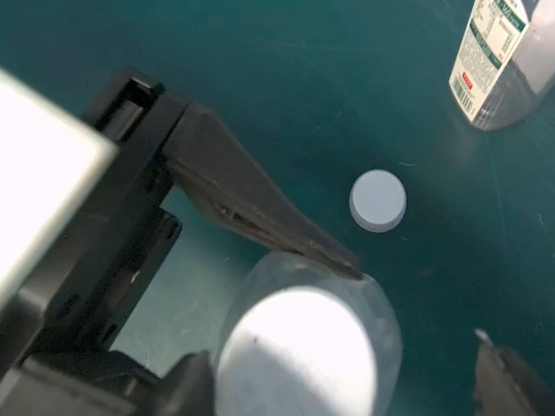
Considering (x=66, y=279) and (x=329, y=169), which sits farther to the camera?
(x=329, y=169)

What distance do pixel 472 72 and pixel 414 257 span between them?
5.00 inches

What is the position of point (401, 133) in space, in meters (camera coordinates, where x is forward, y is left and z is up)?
(0.316, -0.099, 0.056)

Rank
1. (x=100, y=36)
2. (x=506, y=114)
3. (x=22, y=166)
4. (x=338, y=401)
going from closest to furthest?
(x=22, y=166), (x=338, y=401), (x=506, y=114), (x=100, y=36)

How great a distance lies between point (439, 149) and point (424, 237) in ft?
0.220

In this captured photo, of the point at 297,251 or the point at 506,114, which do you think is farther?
the point at 506,114

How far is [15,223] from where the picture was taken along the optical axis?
62mm

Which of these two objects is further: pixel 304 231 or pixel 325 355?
pixel 304 231

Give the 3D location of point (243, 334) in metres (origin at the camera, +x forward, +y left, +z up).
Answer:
(0.106, 0.007, -0.027)

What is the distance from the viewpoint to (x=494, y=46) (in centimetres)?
22.9

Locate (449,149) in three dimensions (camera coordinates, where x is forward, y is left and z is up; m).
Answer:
(0.307, -0.135, 0.042)

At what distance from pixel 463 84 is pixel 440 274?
0.129 metres

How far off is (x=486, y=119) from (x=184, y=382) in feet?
0.909

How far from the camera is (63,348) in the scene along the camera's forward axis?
0.141m

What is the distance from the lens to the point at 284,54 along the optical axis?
0.352m

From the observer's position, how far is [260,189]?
0.459 feet

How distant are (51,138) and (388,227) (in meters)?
0.257

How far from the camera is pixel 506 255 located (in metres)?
0.280

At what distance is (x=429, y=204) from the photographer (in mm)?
298

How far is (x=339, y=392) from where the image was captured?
0.103 meters

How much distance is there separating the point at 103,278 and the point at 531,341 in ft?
0.838

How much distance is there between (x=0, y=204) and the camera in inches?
2.43

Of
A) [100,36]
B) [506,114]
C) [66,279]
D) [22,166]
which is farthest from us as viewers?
[100,36]
